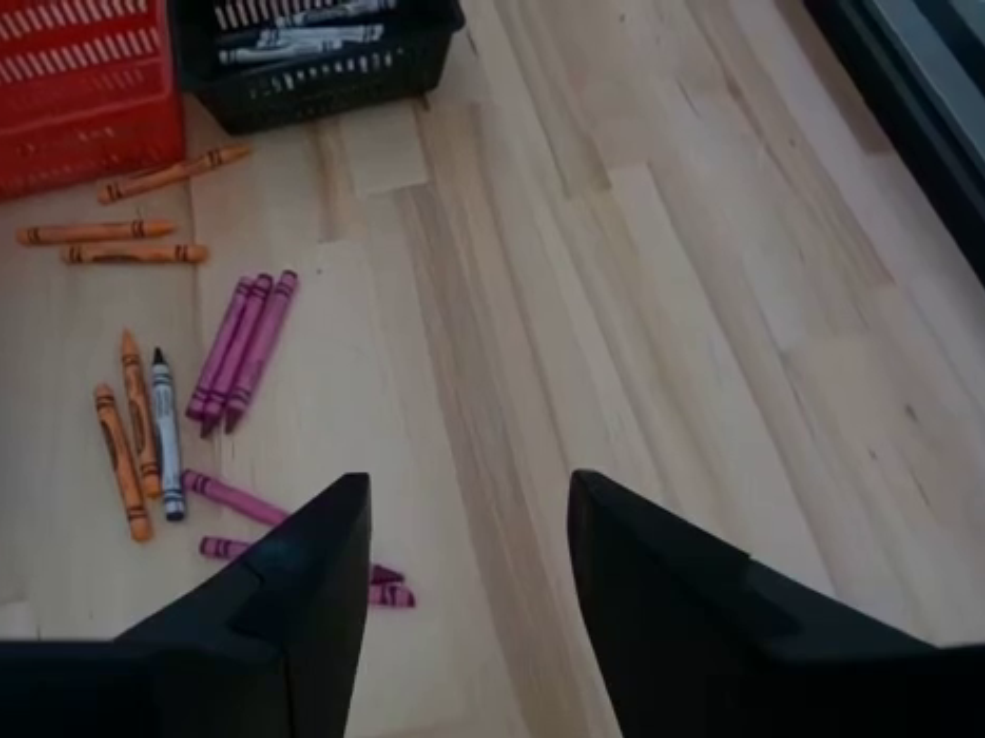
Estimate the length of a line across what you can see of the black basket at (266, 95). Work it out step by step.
Actual size ~ 14.4 cm
Edges: (178, 67), (441, 67)
Size in the image = 441 - 178 = 263 px
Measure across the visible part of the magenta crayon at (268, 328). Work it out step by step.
Actual size ~ 8.8 cm
Edges: (227, 428), (292, 272)
Size in the image = sqrt((292 - 227)**2 + (428 - 272)**2) = 169 px
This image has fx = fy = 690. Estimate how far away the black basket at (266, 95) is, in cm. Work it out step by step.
Distance from the camera = focal length * actual size / size in the image = 690 * 14.4 / 263 = 37.8 cm
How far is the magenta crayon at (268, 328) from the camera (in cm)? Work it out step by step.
Distance from the camera = focal length * actual size / size in the image = 690 * 8.8 / 169 = 35.9 cm
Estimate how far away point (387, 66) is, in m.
0.375
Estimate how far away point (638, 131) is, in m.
0.389
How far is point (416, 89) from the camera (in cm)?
40.1
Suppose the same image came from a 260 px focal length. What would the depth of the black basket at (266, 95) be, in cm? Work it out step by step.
Distance from the camera = focal length * actual size / size in the image = 260 * 14.4 / 263 = 14.2 cm
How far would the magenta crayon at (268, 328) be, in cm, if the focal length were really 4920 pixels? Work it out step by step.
Distance from the camera = focal length * actual size / size in the image = 4920 * 8.8 / 169 = 256.2 cm
